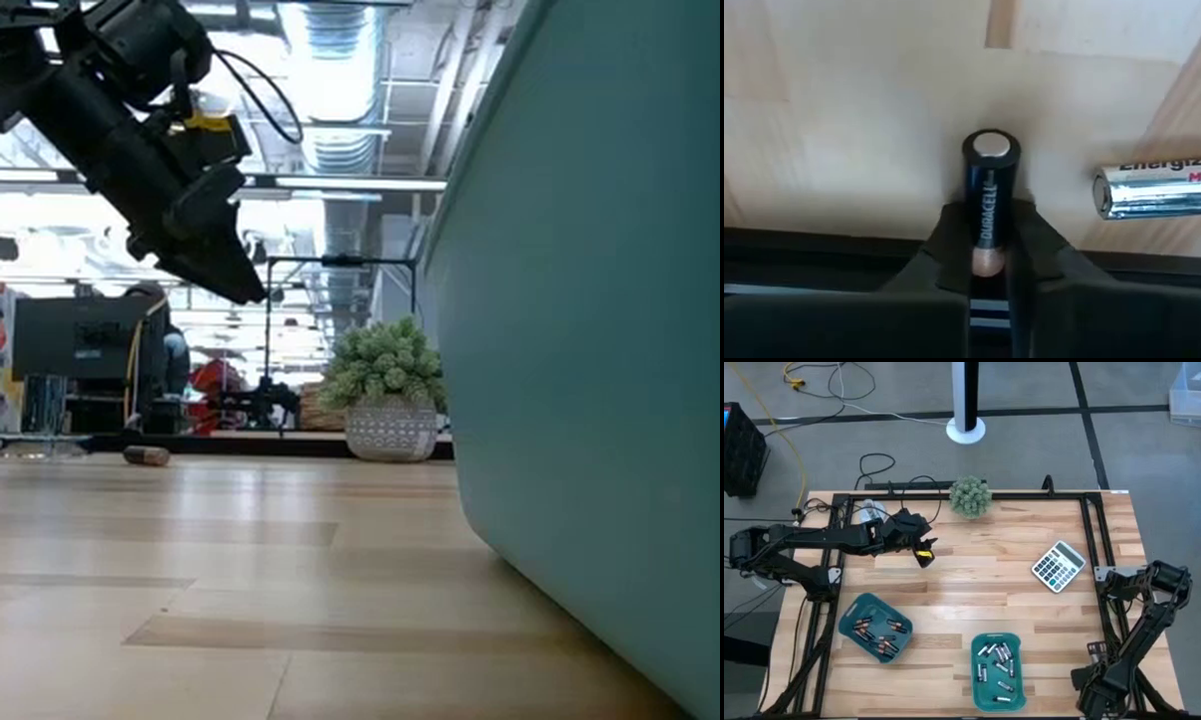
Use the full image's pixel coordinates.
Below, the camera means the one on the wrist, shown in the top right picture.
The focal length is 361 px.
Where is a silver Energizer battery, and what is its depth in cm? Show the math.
Location: (1189, 184)
Edges: (1189, 158), (1193, 214)
Span in pixels = sqrt((1193 - 1189)^2 + (214 - 158)^2) = 56 px
True span ≈ 1.3 cm
Depth = focal length * true span / span in pixels = 361 * 1.3 / 56 = 8.4 cm
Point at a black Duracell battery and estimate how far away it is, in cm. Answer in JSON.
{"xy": [988, 204], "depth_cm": 8.7}
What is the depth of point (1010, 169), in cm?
8.2
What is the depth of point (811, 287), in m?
0.11
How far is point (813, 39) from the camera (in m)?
0.07
